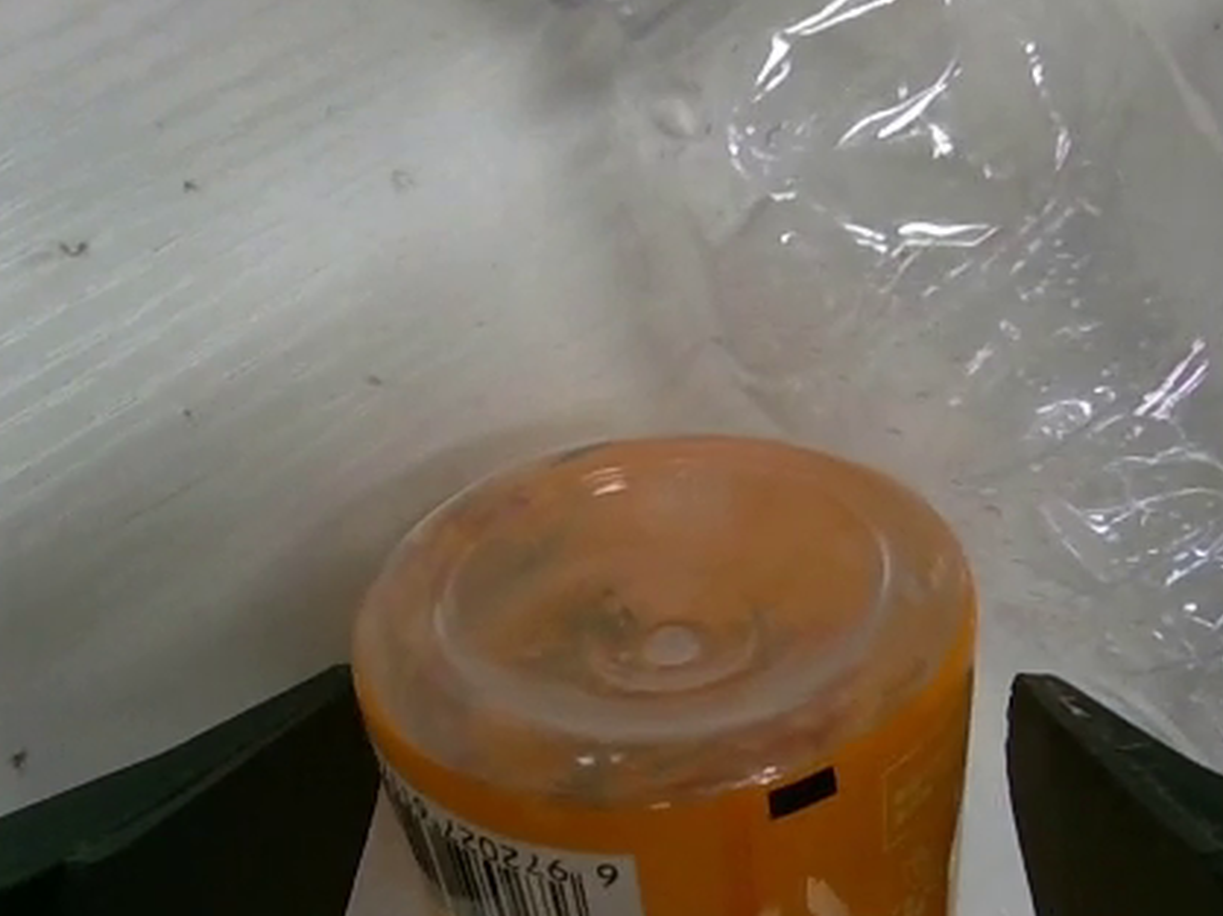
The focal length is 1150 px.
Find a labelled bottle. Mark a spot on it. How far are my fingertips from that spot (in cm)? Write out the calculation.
Where the fingertips would meet: at (688, 696), depth: about 14.9 cm
Labelled bottle: at (665, 671), depth: about 11.4 cm
Forward = object depth - fingertip depth = 11.4 - 14.9 = -3.5 cm
Right of the fingertips: about -0.1 cm
Down from the fingertips: about -0.6 cm
Total distance = sqrt(forward^2 + right^2 + down^2) = sqrt((-3.5)^2 + (-0.1)^2 + (-0.6)^2) = 3.6 cm
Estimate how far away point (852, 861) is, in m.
0.110
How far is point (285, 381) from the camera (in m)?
0.138
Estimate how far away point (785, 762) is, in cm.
10.3
